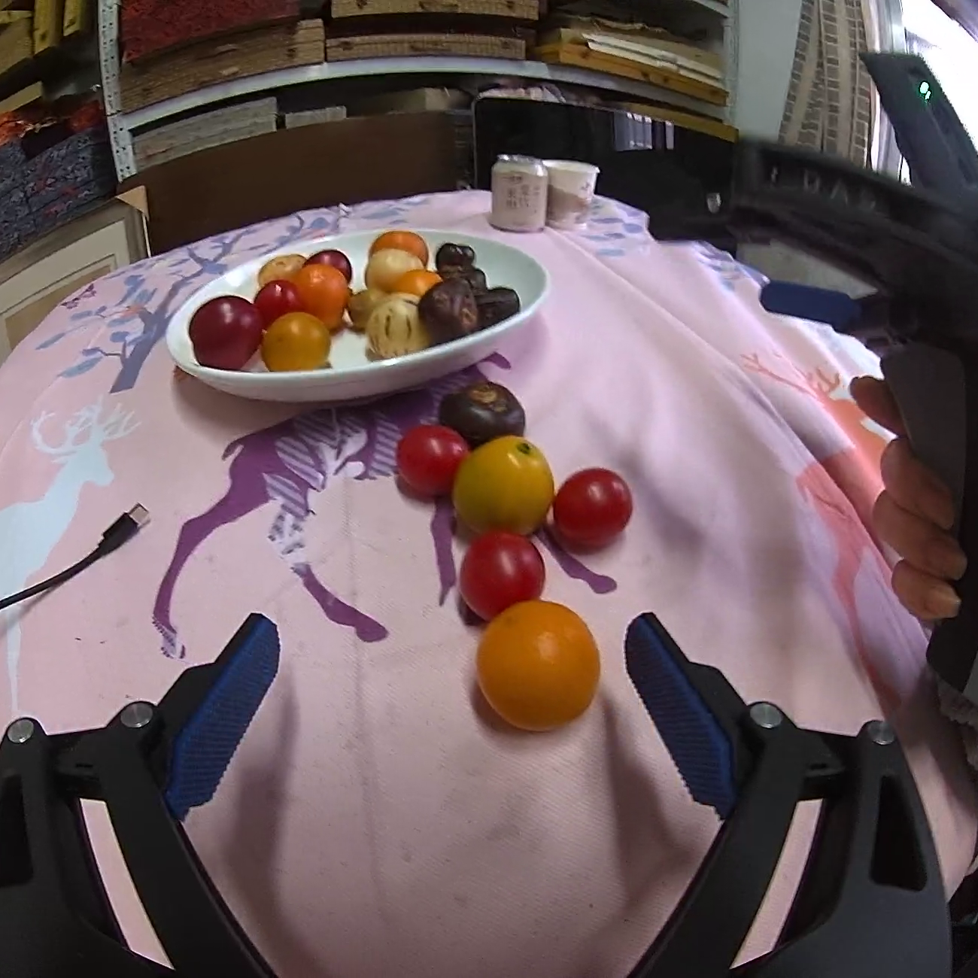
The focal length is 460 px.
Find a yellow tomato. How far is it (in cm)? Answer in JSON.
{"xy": [505, 480], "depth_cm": 15.8}
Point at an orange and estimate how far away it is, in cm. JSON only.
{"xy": [539, 657], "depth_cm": 11.3}
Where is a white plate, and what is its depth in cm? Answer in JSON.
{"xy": [354, 378], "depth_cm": 19.6}
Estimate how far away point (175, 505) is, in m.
0.191
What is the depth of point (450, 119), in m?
0.913
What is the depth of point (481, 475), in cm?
16.1
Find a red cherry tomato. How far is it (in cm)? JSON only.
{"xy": [501, 575], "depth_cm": 14.0}
